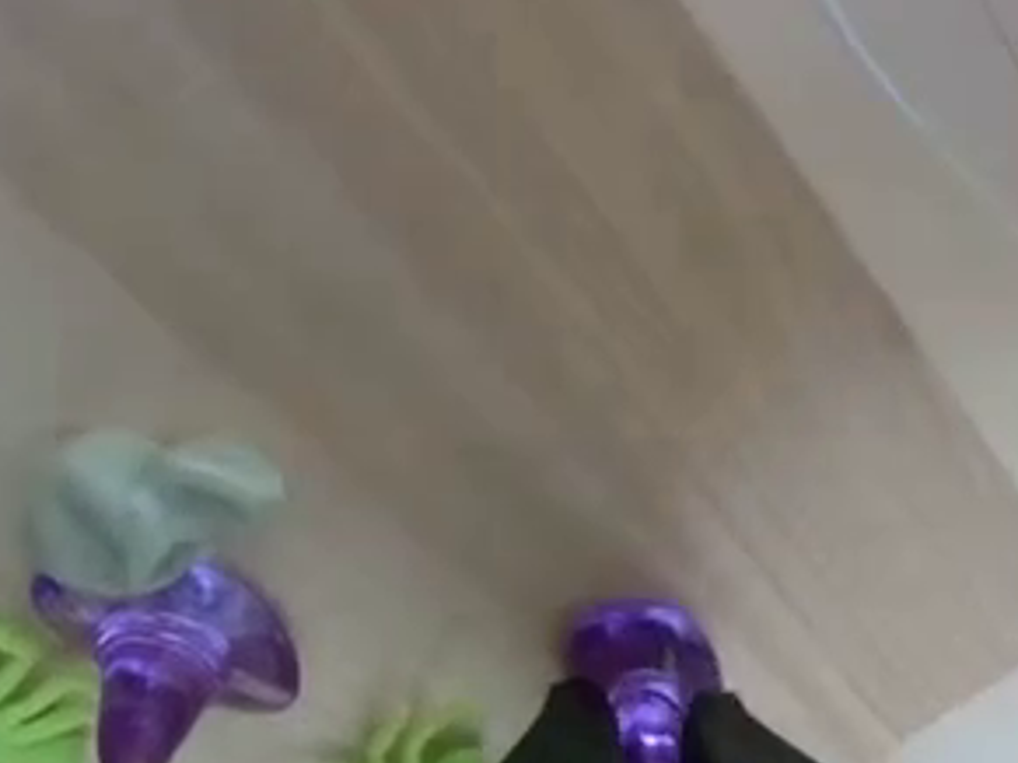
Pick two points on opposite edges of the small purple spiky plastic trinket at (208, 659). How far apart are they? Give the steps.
Real size ≈ 1.6 cm
Edges: (99, 703), (284, 629)
Size in pixels = sqrt((284 - 99)^2 + (703 - 629)^2) = 199 px
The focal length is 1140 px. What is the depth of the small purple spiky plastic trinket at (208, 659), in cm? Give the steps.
Distance from the camera = focal length * real size / size in pixels = 1140 * 1.6 / 199 = 9.2 cm
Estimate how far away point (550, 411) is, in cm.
9.4
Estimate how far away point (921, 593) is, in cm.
10.9
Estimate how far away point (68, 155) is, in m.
0.08
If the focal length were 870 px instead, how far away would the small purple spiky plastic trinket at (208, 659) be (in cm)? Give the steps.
Distance from the camera = focal length * real size / size in pixels = 870 * 1.6 / 199 = 7.0 cm
